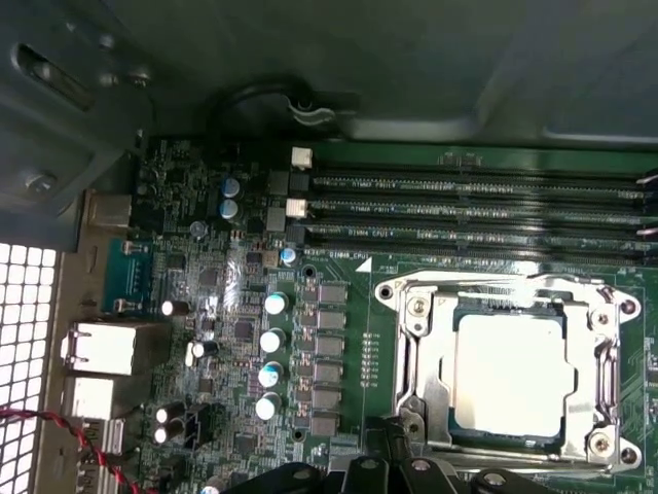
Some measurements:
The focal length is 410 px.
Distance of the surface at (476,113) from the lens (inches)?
5.9 inches.
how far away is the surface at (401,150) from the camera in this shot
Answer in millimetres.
173 millimetres.
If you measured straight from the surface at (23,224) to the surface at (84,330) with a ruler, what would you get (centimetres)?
4.3 centimetres.
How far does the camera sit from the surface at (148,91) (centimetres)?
14.2 centimetres.
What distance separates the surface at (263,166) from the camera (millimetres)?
179 millimetres.
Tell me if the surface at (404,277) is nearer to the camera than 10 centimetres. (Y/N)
N.
